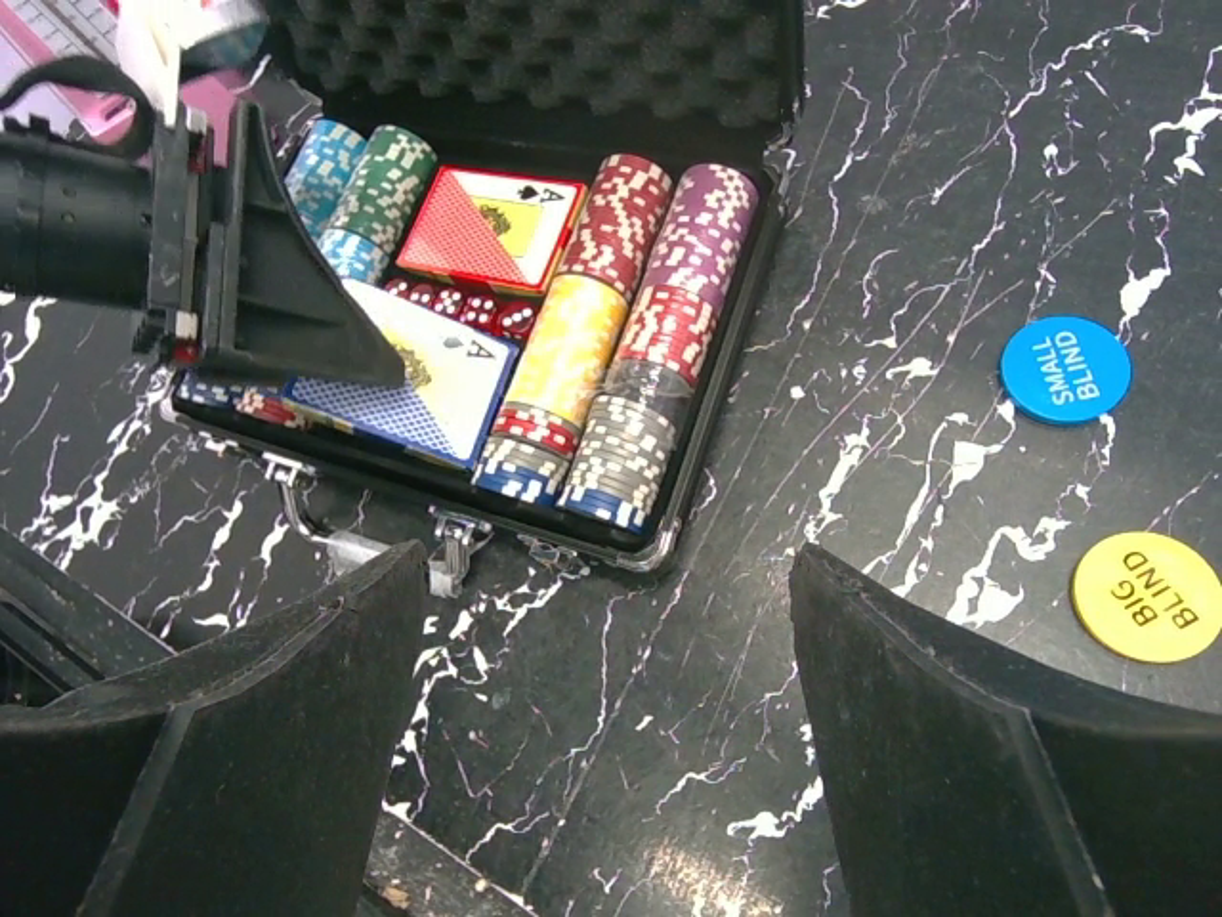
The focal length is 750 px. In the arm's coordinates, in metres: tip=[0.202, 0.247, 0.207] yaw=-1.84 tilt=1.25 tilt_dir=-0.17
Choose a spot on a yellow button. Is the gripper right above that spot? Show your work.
Yellow button: at (1148, 593)
Spot straight below the gripper: (728, 668)
Offset right in the image ≈ 0.164 m
Offset up in the image ≈ 0.023 m
Image right, in the arm's axes = (cos(yaw), sin(yaw)) = (cos(-1.84), sin(-1.84)) = (-0.266, -0.964)
Image up, in the arm's axes = (-sin(yaw), cos(yaw)) = (0.964, -0.266)
Move = offset right × image right + offset up × image up = 0.164 × (-0.266, -0.964) + 0.023 × (0.964, -0.266) = (-0.021, -0.164) m
New position = tip + move = (0.202, 0.247) + (-0.021, -0.164) = (0.181, 0.083) m
Distance to move = √((-0.021)² + (-0.164)²) = 0.165 m
Lined up (within 0.02 m)? 0.165 ≥ 0.02, so no
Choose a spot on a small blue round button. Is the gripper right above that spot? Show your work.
Small blue round button: at (1066, 371)
Spot straight below the gripper: (728, 668)
Offset right in the image ≈ 0.153 m
Offset up in the image ≈ 0.119 m
Image right, in the arm's axes = (cos(yaw), sin(yaw)) = (cos(-1.84), sin(-1.84)) = (-0.266, -0.964)
Image up, in the arm's axes = (-sin(yaw), cos(yaw)) = (0.964, -0.266)
Move = offset right × image right + offset up × image up = 0.153 × (-0.266, -0.964) + 0.119 × (0.964, -0.266) = (0.074, -0.179) m
New position = tip + move = (0.202, 0.247) + (0.074, -0.179) = (0.276, 0.068) m
Distance to move = √(0.074² + (-0.179)²) = 0.194 m
Lined up (within 0.02 m)? 0.194 ≥ 0.02, so no
